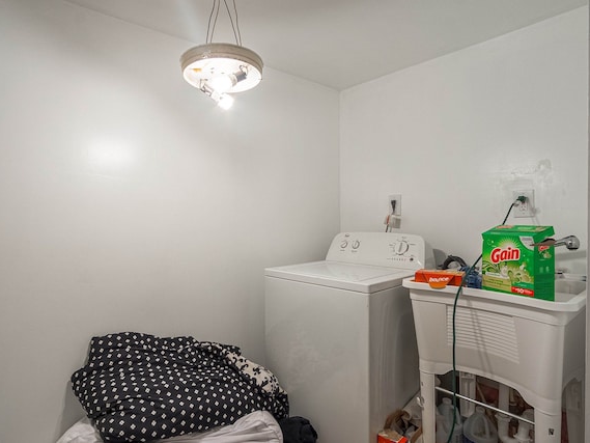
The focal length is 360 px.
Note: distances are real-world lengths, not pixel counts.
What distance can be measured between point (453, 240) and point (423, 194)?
0.29 meters

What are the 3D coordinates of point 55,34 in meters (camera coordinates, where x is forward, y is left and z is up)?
(1.33, 0.91, 0.71)

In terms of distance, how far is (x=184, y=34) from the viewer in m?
1.62

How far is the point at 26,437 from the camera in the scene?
128 cm

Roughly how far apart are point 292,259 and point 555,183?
4.26ft

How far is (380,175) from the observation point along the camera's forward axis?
213 centimetres

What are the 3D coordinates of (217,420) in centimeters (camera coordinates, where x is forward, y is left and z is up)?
(130, 29, -73)

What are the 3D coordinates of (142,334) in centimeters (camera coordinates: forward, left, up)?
(148, 64, -48)

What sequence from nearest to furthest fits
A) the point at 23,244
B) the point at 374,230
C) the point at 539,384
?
the point at 539,384 < the point at 23,244 < the point at 374,230

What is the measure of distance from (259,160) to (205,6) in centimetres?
77

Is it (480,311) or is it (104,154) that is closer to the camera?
(480,311)

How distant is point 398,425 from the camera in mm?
1473

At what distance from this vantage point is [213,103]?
1759mm

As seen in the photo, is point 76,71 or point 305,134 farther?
point 305,134

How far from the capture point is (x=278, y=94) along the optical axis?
2.03 metres

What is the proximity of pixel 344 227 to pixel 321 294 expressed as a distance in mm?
897

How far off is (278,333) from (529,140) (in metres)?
1.42

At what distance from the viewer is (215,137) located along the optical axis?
1.77 metres

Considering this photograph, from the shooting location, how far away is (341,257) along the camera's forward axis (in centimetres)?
199

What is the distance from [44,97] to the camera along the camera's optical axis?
1.31 meters

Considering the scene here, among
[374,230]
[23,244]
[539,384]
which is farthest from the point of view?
[374,230]

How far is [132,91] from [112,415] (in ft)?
4.12

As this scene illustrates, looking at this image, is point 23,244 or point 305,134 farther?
point 305,134
